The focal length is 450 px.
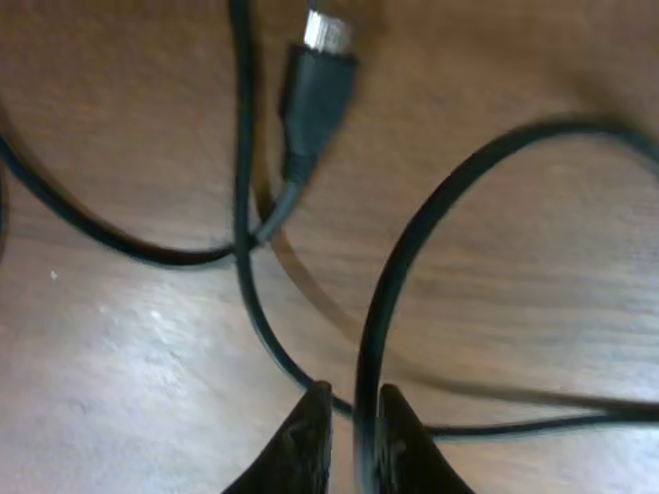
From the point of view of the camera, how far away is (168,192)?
18.2 centimetres

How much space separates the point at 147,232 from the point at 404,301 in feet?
0.361

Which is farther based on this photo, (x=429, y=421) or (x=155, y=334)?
(x=155, y=334)

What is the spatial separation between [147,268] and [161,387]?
6.7 cm

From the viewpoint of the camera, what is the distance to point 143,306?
209mm

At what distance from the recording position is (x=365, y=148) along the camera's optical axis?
6.01 inches

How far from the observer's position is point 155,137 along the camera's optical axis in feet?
0.570

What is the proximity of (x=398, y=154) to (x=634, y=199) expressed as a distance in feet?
0.253

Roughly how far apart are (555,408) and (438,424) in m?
0.049

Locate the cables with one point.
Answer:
[569, 129]

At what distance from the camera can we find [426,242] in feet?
0.522

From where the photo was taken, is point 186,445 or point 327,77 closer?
point 327,77

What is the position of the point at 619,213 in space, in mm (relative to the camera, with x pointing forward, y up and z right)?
(137, 11, 94)

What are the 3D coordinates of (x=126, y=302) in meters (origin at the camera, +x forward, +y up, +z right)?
(0.211, -0.026, -0.092)

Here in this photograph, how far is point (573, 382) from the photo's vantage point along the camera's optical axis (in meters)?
0.164

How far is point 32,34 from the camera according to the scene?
172 millimetres

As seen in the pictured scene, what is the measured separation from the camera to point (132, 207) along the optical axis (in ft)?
0.621

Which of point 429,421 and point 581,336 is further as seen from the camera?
point 429,421
